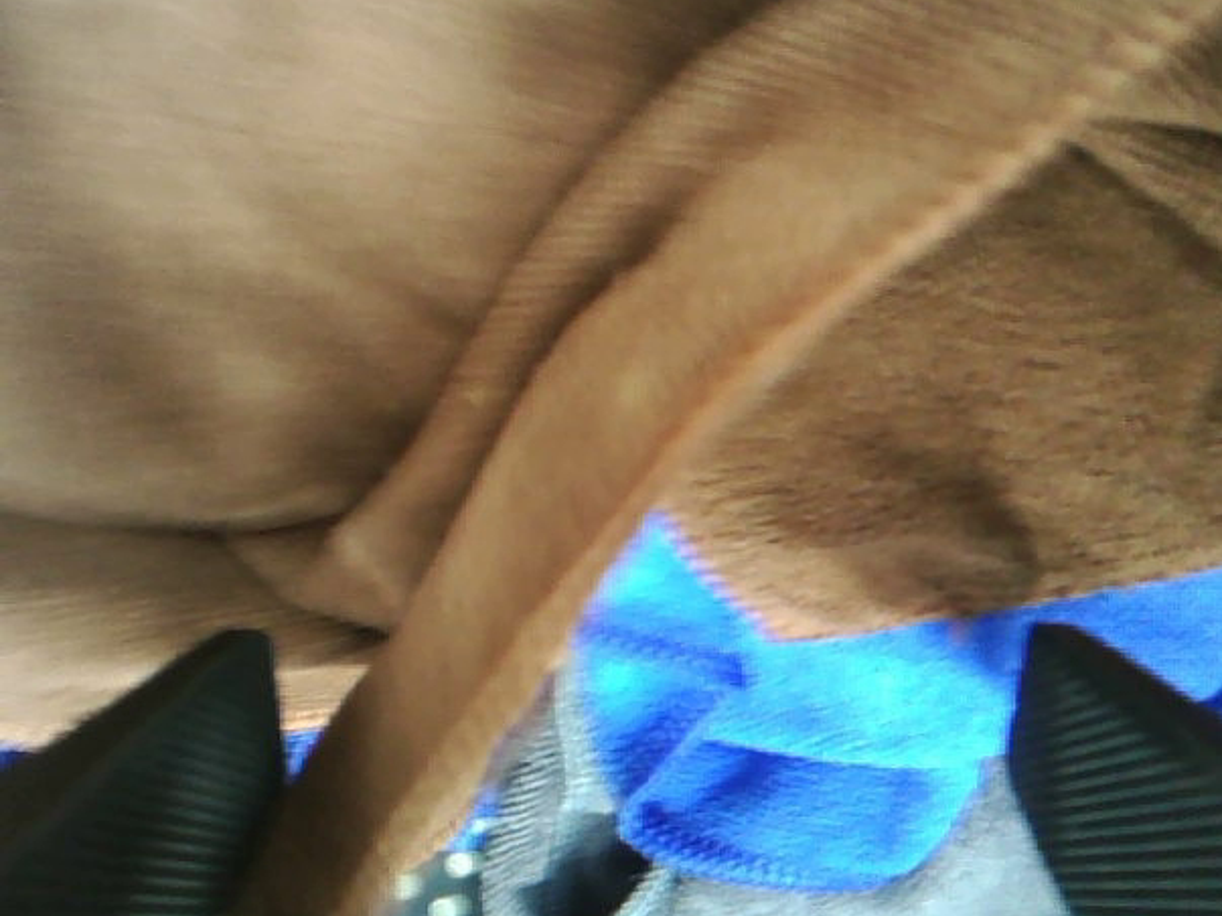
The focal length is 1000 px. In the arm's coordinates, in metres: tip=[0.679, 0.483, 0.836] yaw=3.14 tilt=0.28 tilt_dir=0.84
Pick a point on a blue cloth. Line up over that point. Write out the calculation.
Blue cloth: at (811, 746)
Going straight down, the gripper lands at: (673, 574)
Error right in the image ~ 0.022 m
Error up in the image ~ -0.030 m
Image right, in the arm's axes = (cos(yaw), sin(yaw)) = (cos(3.14), sin(3.14)) = (-1.000, 0.002)
Image up, in the arm's axes = (-sin(yaw), cos(yaw)) = (-0.002, -1.000)
Move = error right * image right + error up * image up = 0.022 * (-1.000, 0.002) + (-0.030) * (-0.002, -1.000) = (-0.022, 0.030) m
Target = tip + move = (0.679, 0.483) + (-0.022, 0.030) = (0.657, 0.513) m
Length of the move = sqrt((-0.022)**2 + 0.030**2) = 0.037 m
Already lined up (within 0.02 m)? 0.037 >= 0.02, so no
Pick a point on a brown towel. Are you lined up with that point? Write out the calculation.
Brown towel: at (611, 260)
Going straight down, the gripper lands at: (673, 574)
Error right in the image ~ -0.008 m
Error up in the image ~ 0.050 m
Image right, in the arm's axes = (cos(yaw), sin(yaw)) = (cos(3.14), sin(3.14)) = (-1.000, 0.002)
Image up, in the arm's axes = (-sin(yaw), cos(yaw)) = (-0.002, -1.000)
Move = error right * image right + error up * image up = -0.008 * (-1.000, 0.002) + 0.050 * (-0.002, -1.000) = (0.008, -0.050) m
Target = tip + move = (0.679, 0.483) + (0.008, -0.050) = (0.687, 0.433) m
Length of the move = sqrt(0.008**2 + (-0.050)**2) = 0.051 m
Lined up (within 0.02 m)? 0.051 >= 0.02, so no
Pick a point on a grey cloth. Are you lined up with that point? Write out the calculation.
Grey cloth: at (590, 886)
Going straight down, the gripper lands at: (673, 574)
Error right in the image ~ -0.013 m
Error up in the image ~ -0.077 m
Image right, in the arm's axes = (cos(yaw), sin(yaw)) = (cos(3.14), sin(3.14)) = (-1.000, 0.002)
Image up, in the arm's axes = (-sin(yaw), cos(yaw)) = (-0.002, -1.000)
Move = error right * image right + error up * image up = -0.013 * (-1.000, 0.002) + (-0.077) * (-0.002, -1.000) = (0.013, 0.077) m
Target = tip + move = (0.679, 0.483) + (0.013, 0.077) = (0.692, 0.560) m
Length of the move = sqrt(0.013**2 + 0.077**2) = 0.078 m
Lined up (within 0.02 m)? 0.078 >= 0.02, so no
